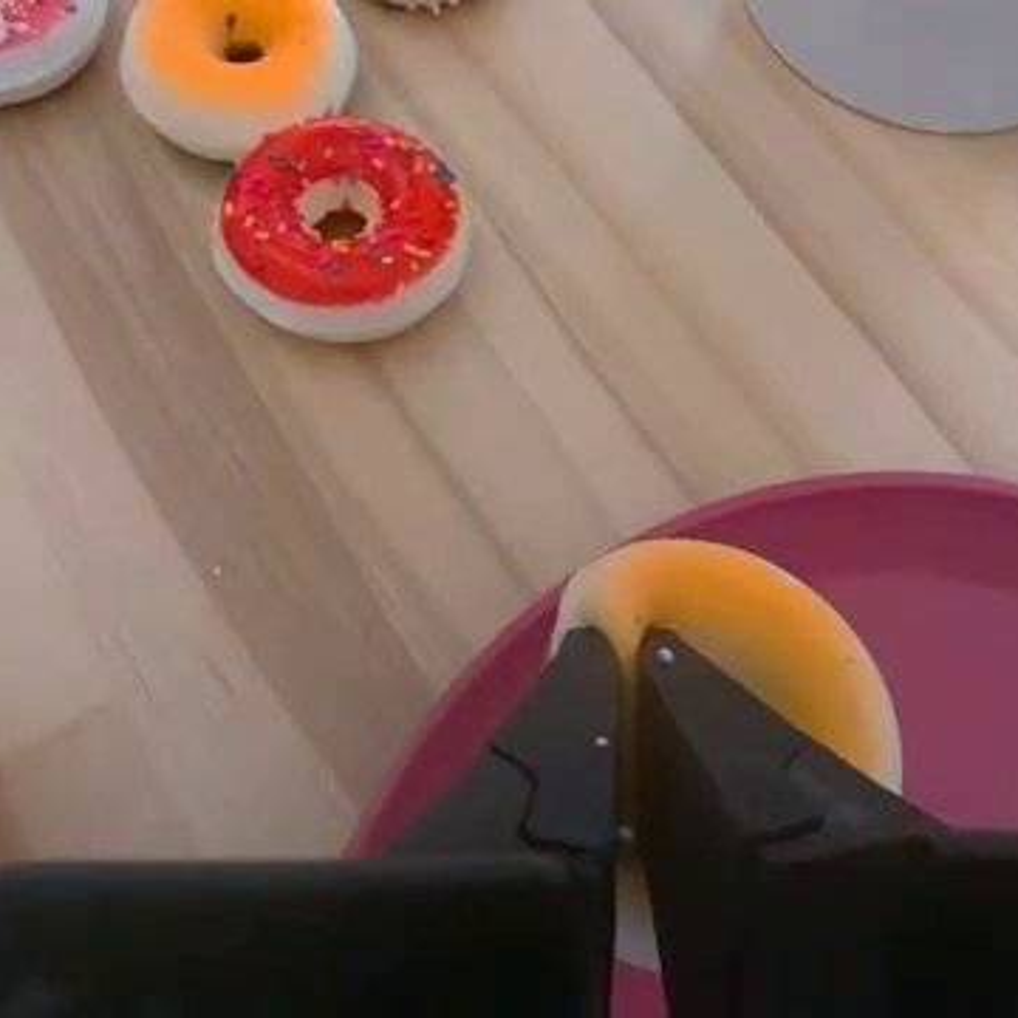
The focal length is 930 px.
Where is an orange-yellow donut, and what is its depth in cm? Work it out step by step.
Position in the image: (236, 66)
Edges: (123, 80), (352, 80)
Size in pixels = 352 - 123 = 229 px
Real size ~ 4.7 cm
Distance from the camera = focal length * real size / size in pixels = 930 * 4.7 / 229 = 19.1 cm
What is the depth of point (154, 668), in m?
0.16
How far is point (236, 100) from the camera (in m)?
0.19
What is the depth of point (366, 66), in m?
0.21
